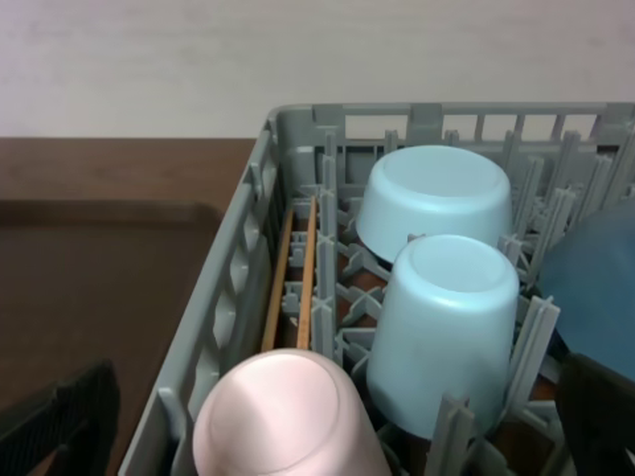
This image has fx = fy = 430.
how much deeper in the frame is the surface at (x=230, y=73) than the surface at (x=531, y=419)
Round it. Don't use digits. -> thirty-three centimetres
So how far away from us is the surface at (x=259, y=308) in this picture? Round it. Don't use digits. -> twenty-eight centimetres
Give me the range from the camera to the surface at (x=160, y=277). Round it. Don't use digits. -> thirty-six centimetres
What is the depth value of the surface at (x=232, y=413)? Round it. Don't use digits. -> fourteen centimetres
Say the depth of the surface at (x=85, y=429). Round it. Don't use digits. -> eight centimetres
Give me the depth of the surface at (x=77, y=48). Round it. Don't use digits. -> fifty-six centimetres
